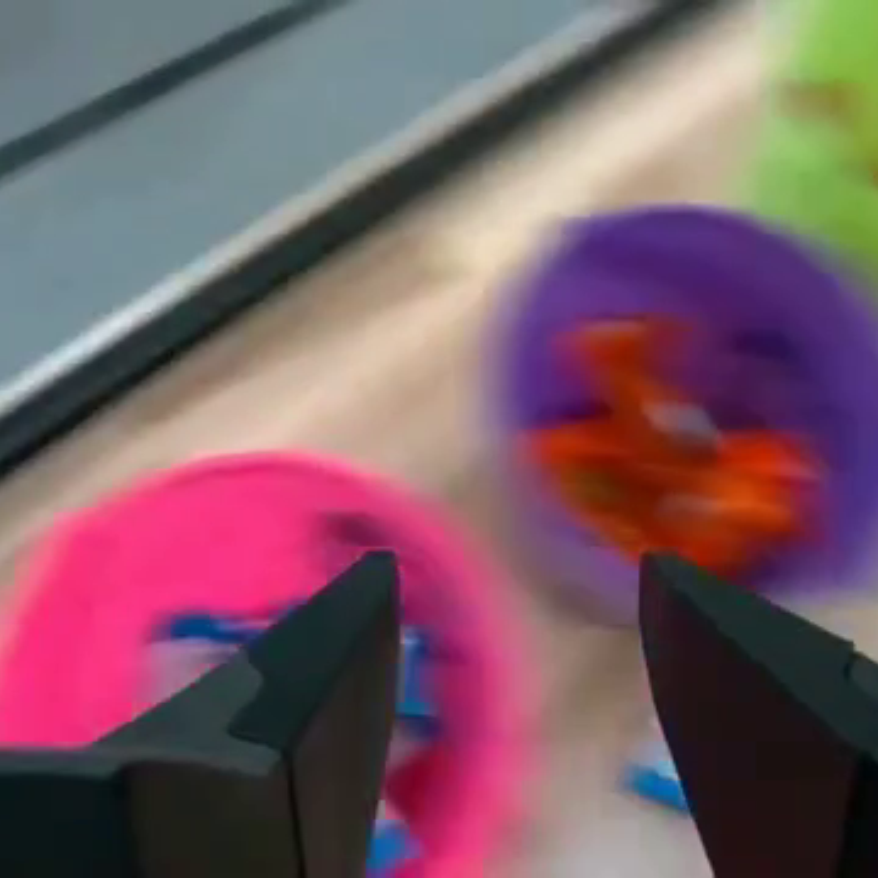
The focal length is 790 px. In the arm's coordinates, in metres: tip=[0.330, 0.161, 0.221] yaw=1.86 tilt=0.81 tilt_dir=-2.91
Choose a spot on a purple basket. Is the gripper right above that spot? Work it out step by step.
Purple basket: at (798, 364)
Where the gripper would land: (449, 750)
Gap right in the image: about 0.134 m
Gap up in the image: about 0.135 m
Image right, in the arm's axes = (cos(yaw), sin(yaw)) = (cos(1.86), sin(1.86)) = (-0.285, 0.958)
Image up, in the arm's axes = (-sin(yaw), cos(yaw)) = (-0.958, -0.285)
Move = gap right * image right + gap up * image up = 0.134 * (-0.285, 0.958) + 0.135 * (-0.958, -0.285) = (-0.168, 0.090) m
Target = tip + move = (0.330, 0.161) + (-0.168, 0.090) = (0.162, 0.251) m
Length of the move = sqrt((-0.168)^2 + 0.090^2) = 0.191 m
Lined up (within 0.02 m)? 0.191 >= 0.02, so no
